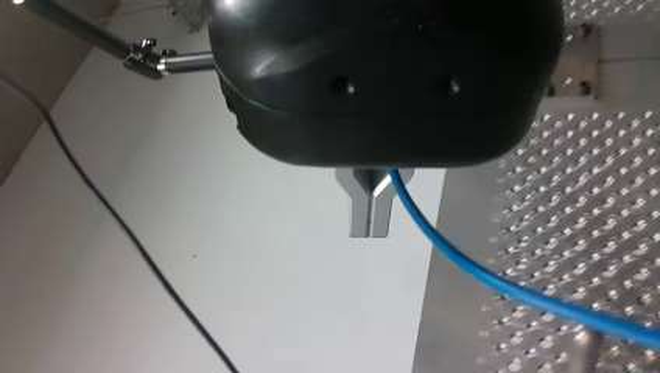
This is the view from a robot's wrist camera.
* **depth reading for the surface at [131, 156]:** 178 cm
* **depth to the surface at [44, 140]:** 207 cm
* **the surface at [25, 322] depth from viewpoint:** 151 cm
* **distance to the surface at [30, 151] minus distance to the surface at [530, 235]:** 168 cm
* **closest between the surface at [506, 156] and the surface at [207, 128]:** the surface at [506, 156]
* **straight-line distance the surface at [207, 128] to the surface at [131, 156]:** 33 cm
